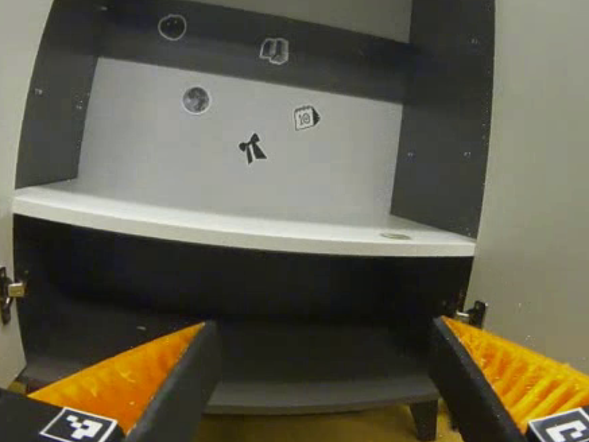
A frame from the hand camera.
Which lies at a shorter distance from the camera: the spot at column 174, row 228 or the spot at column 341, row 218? the spot at column 174, row 228
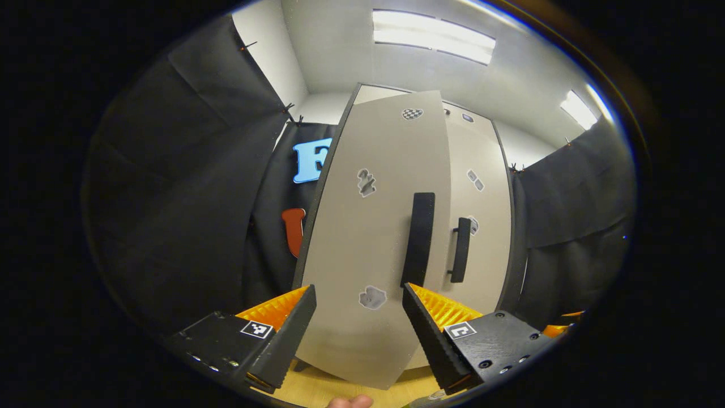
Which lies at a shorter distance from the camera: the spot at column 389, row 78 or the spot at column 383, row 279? the spot at column 383, row 279
